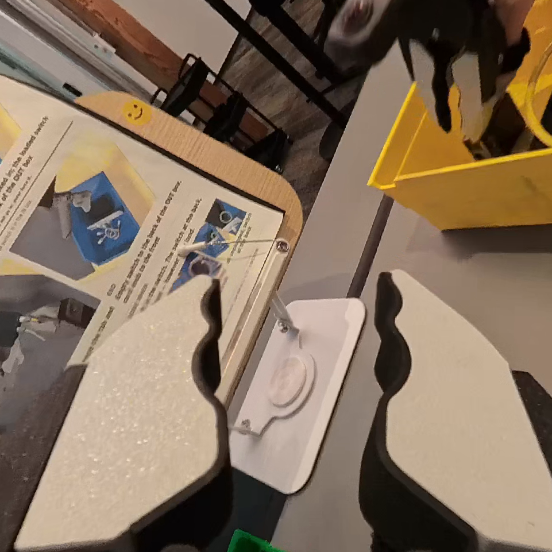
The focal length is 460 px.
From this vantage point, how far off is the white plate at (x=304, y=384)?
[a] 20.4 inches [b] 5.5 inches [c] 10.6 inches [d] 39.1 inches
[a]
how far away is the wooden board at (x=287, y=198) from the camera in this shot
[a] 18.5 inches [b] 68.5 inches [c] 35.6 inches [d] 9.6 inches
[a]
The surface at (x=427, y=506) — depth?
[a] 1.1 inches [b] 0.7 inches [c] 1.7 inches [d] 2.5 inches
[d]
